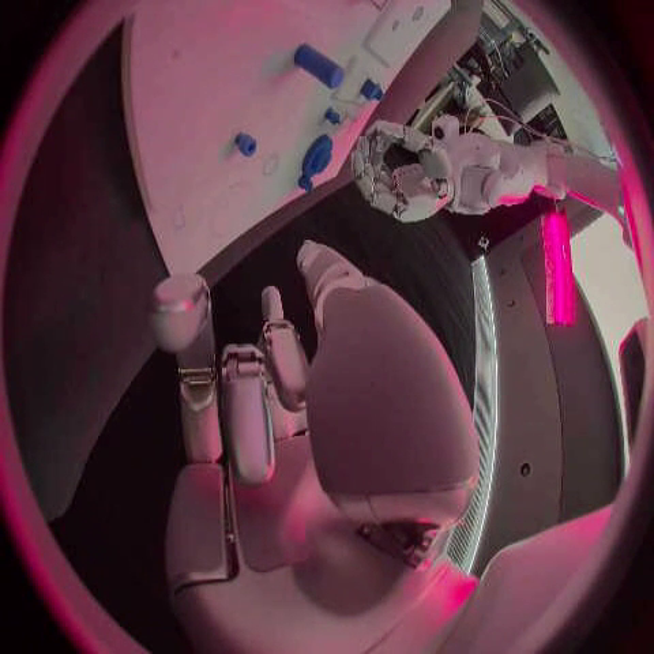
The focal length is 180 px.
<question>Tell me the distance between the camera and the spot at pixel x=315, y=162.</question>
<answer>23.9 cm</answer>
<question>How far is the spot at pixel x=205, y=157 located from the spot at pixel x=255, y=158?</question>
<answer>6.4 cm</answer>
<question>Say which is more distant from the camera: the spot at pixel x=255, y=158 or the spot at pixel x=206, y=251.</question>
<answer>the spot at pixel x=206, y=251</answer>
<question>Do you think the spot at pixel x=205, y=157 or the spot at pixel x=294, y=183 is closer to the camera?</question>
<answer>the spot at pixel x=205, y=157</answer>
<question>Between the spot at pixel x=172, y=210 and the spot at pixel x=285, y=173, how much farther out is the latter?</question>
<answer>11.1 cm</answer>
<question>Say how far the spot at pixel x=294, y=183 is from the spot at pixel x=206, y=251.</question>
<answer>16.6 cm</answer>
